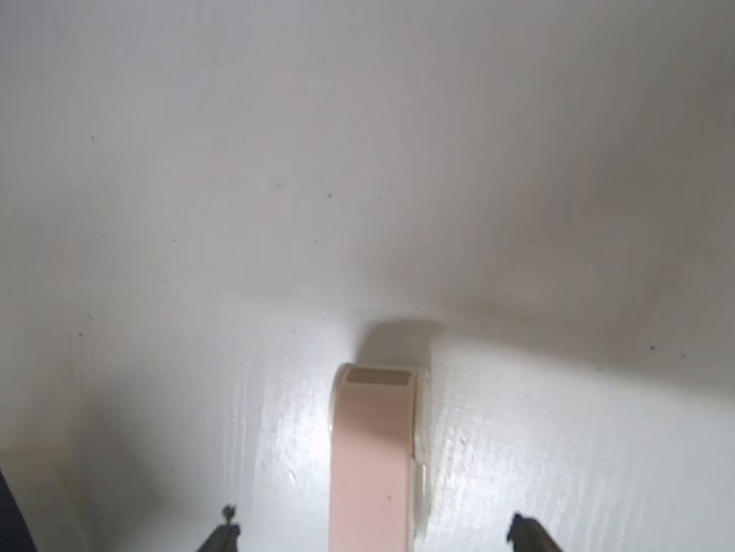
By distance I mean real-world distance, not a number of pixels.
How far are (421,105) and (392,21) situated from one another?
24 mm

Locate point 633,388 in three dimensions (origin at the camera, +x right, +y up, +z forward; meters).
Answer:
(0.081, -0.032, 0.138)

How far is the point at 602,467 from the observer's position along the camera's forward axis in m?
0.143

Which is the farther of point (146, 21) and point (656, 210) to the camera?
point (146, 21)

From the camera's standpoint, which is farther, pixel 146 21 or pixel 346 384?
pixel 146 21

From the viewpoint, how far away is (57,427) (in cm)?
18.3

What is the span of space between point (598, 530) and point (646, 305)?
7.1cm

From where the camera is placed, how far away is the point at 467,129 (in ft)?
0.453

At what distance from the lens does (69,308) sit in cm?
17.3

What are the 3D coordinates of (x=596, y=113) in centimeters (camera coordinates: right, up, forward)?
(6.5, 4.3, 13.1)

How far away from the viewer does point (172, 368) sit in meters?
0.168

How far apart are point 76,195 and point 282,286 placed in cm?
8.3

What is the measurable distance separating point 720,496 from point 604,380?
48 millimetres

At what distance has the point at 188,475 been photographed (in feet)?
0.571

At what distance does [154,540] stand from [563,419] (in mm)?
165

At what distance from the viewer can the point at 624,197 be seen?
132 mm

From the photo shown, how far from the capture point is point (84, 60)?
6.26 inches

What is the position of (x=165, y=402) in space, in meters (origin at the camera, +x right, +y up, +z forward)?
(-0.077, -0.045, 0.171)

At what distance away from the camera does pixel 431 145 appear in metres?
0.141

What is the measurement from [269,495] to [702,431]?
0.146 meters
